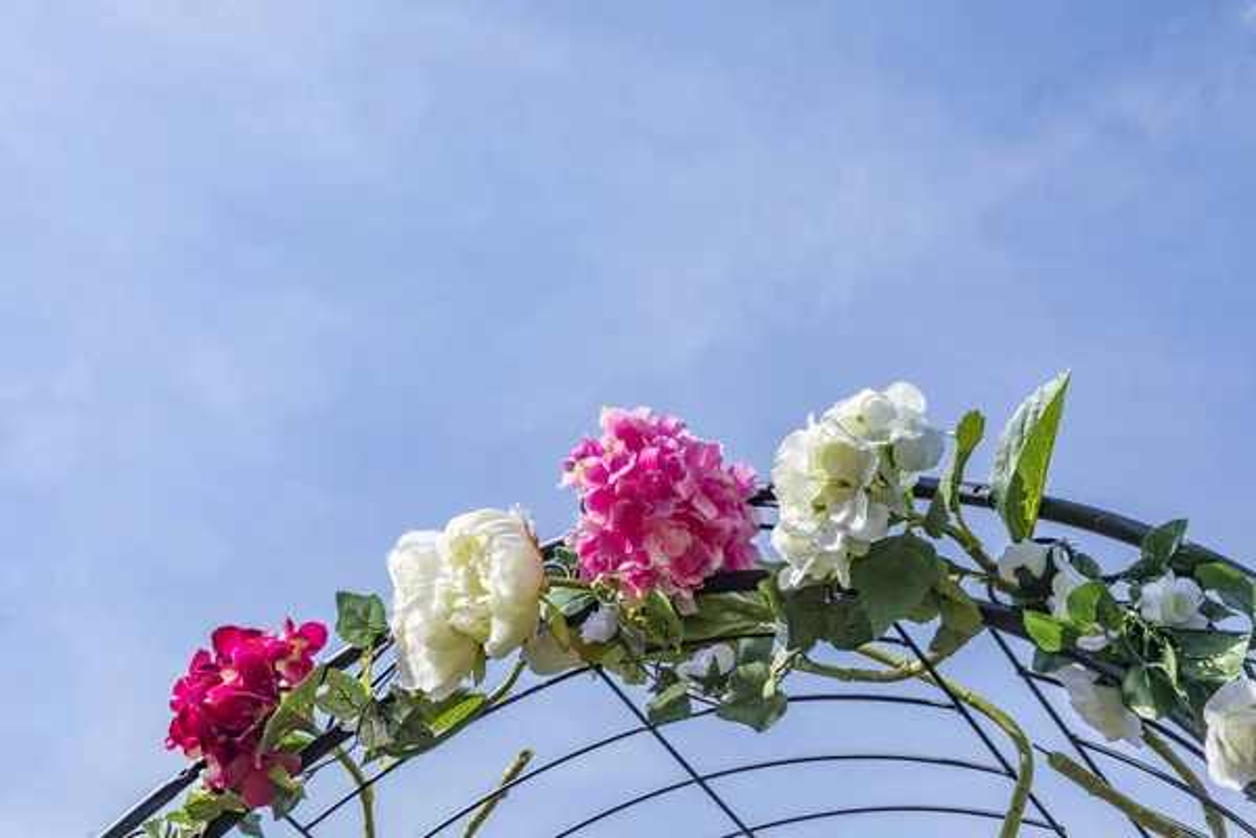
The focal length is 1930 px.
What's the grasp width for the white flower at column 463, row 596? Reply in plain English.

About 12 centimetres.

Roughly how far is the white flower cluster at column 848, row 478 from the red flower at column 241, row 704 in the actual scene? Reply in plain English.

About 60 centimetres apart.

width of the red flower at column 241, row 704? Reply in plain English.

12 centimetres wide.

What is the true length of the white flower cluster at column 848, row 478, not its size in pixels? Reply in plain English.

Roughly 16 centimetres.

